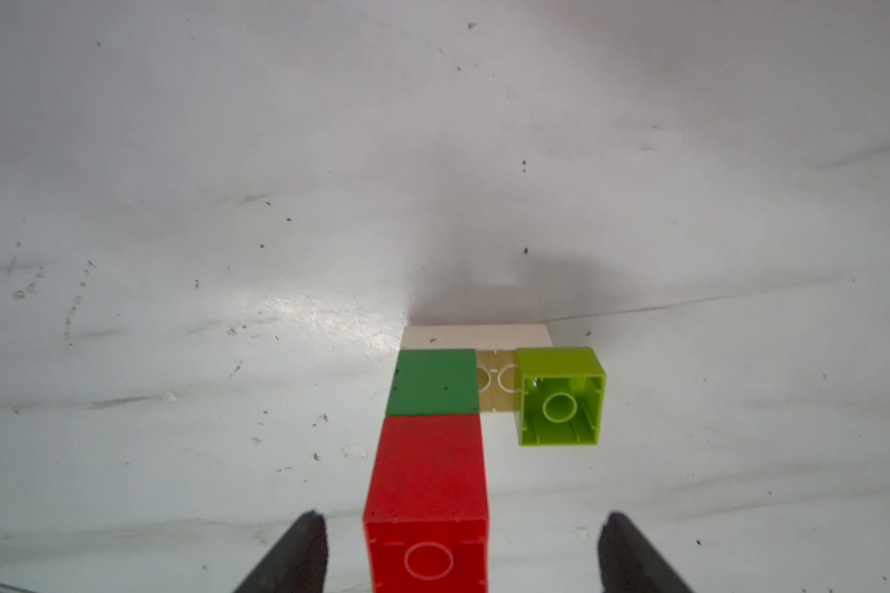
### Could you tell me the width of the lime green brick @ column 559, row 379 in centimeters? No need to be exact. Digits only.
3

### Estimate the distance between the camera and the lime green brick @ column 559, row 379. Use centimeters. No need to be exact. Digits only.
17

